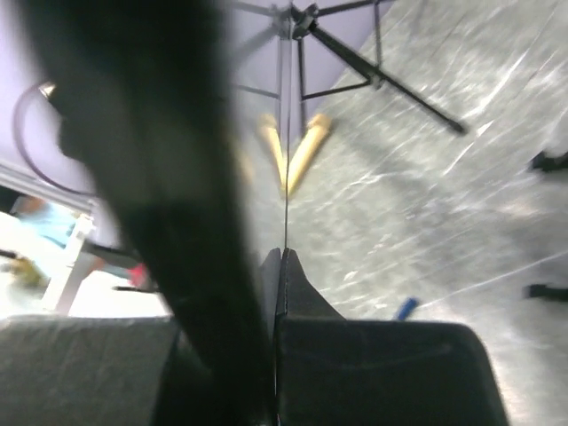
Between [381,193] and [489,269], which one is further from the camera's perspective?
[381,193]

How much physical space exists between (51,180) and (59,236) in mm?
823

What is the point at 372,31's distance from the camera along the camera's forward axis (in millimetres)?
871

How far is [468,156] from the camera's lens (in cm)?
49.7

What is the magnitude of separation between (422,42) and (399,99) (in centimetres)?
13.3

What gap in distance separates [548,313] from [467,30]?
0.492 metres

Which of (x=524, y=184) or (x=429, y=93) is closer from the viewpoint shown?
(x=524, y=184)

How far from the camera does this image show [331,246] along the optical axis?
65.8 centimetres

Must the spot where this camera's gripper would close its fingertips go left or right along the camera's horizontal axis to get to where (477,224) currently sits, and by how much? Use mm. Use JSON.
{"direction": "right", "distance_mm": 244}

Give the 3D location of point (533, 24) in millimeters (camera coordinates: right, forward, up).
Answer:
(351, 498, 270)

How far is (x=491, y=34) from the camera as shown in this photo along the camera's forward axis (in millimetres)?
553

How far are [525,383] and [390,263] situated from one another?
0.226 meters

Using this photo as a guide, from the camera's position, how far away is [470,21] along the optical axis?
23.73 inches

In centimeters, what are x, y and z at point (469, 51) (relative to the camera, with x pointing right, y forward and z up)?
(29.9, 57.8, 26.9)

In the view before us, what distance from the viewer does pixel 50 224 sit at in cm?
151.3

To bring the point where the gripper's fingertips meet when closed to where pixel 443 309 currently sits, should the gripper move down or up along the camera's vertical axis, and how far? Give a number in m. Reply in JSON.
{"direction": "down", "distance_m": 0.104}

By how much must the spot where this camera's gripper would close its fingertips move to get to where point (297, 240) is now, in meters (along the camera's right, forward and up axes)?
(0.021, 0.609, -0.044)

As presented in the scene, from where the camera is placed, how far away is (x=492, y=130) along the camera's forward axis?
1.583ft

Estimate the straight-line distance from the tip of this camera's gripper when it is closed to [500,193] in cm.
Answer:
39.6

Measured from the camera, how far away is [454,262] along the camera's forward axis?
1.467ft

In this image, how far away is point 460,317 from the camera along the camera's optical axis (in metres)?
0.414

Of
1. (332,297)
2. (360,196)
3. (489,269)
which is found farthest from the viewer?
(360,196)

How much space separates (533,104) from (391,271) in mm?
291

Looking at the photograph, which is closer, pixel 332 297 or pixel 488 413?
pixel 488 413

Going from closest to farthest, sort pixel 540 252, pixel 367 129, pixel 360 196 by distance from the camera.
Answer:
pixel 540 252 → pixel 360 196 → pixel 367 129

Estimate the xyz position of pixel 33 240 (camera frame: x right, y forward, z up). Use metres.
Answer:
(-1.136, 1.523, -0.131)

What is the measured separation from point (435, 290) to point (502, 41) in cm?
39.7
